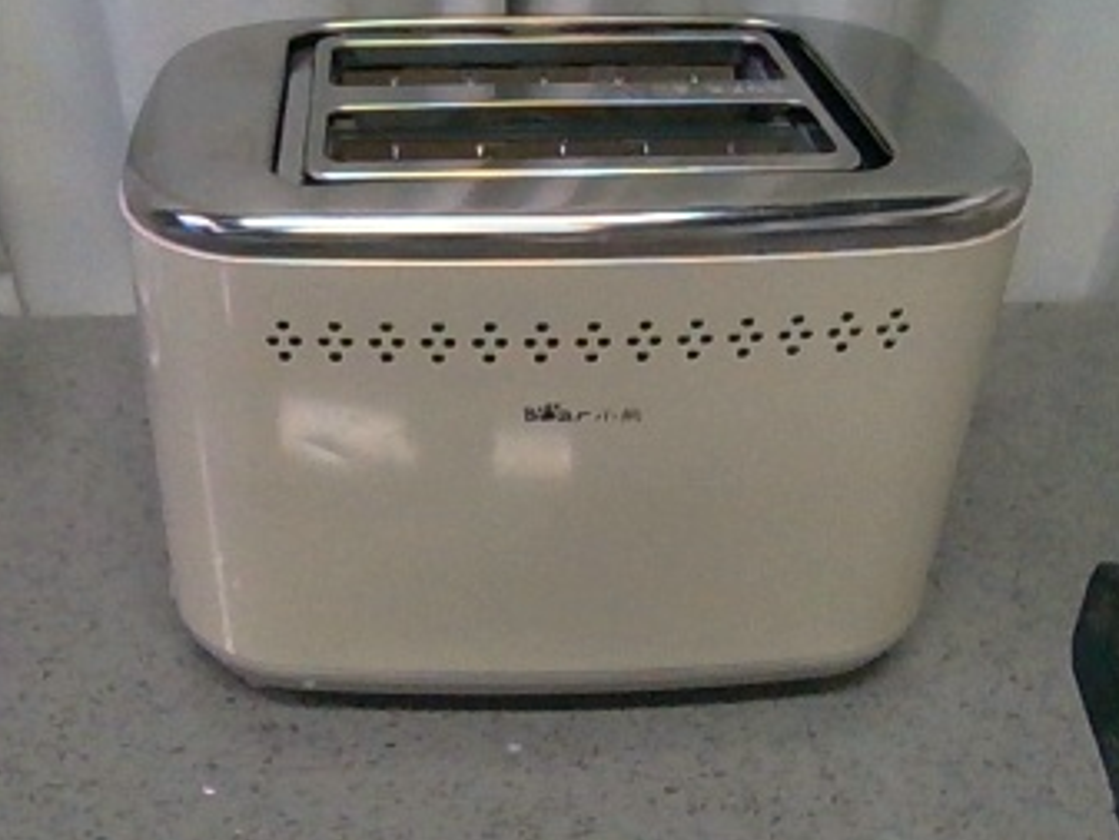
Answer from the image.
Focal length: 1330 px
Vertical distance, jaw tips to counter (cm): 26.4
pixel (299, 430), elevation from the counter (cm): 11.9
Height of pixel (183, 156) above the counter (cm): 18.4
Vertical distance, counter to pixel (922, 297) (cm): 15.6
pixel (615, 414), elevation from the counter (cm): 12.4
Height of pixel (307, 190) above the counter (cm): 18.4
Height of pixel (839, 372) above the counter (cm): 13.4
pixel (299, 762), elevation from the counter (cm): 0.0
